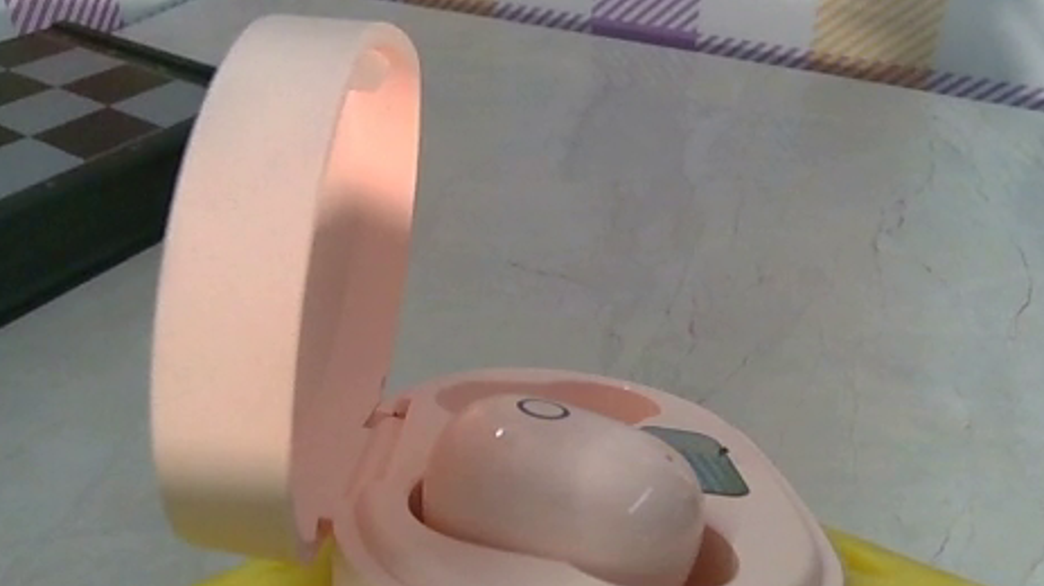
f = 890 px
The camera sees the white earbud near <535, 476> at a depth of 6 centimetres.
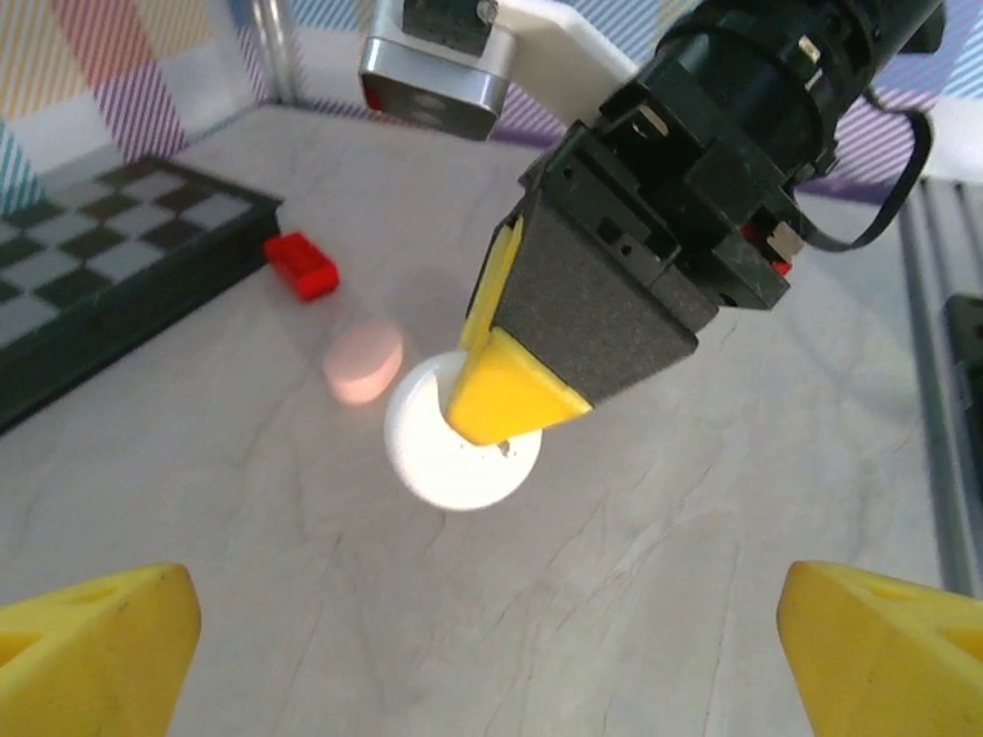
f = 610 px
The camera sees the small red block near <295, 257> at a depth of 46 centimetres.
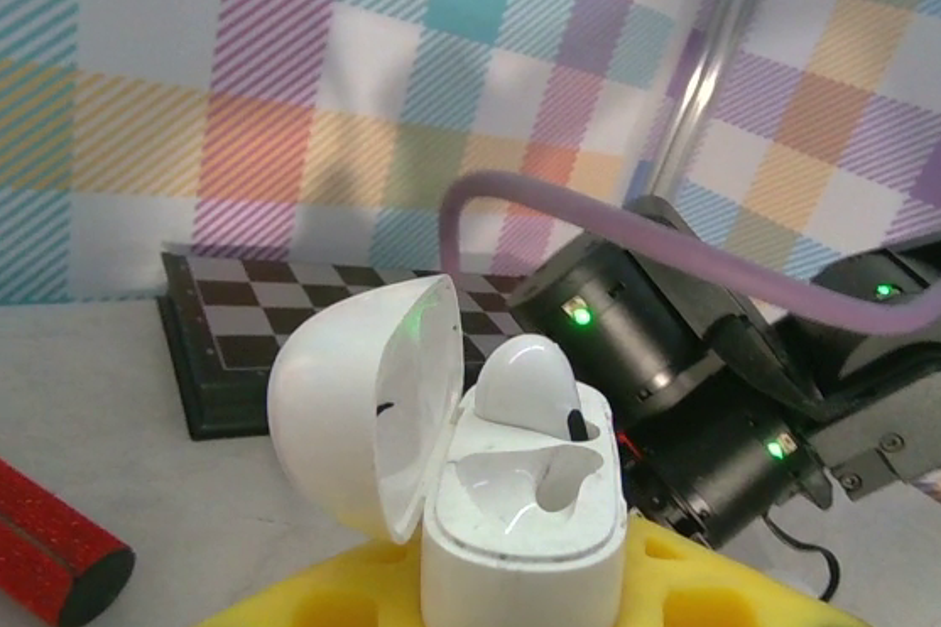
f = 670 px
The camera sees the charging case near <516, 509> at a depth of 6 centimetres.
